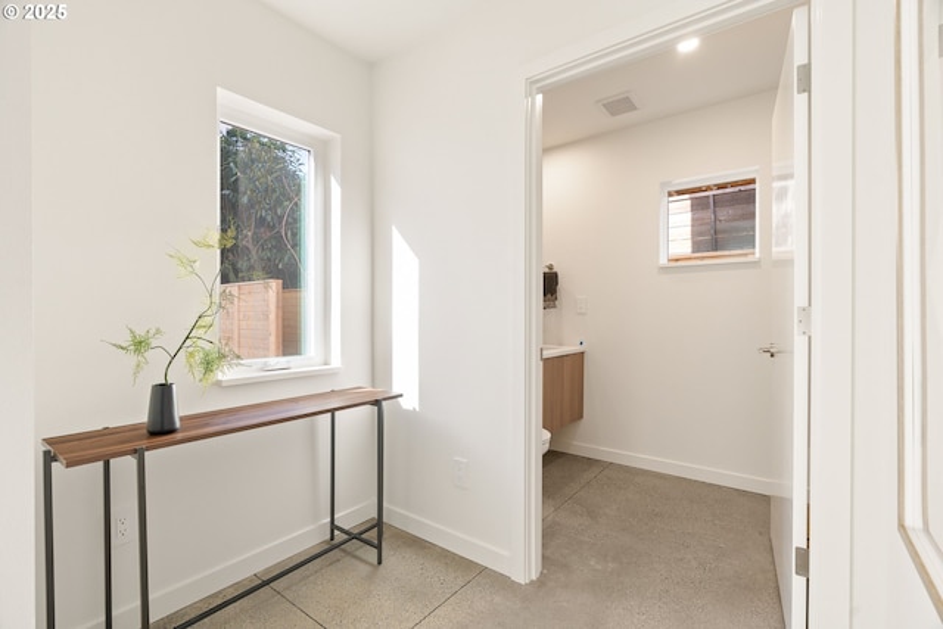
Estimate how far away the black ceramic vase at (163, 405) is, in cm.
149.8
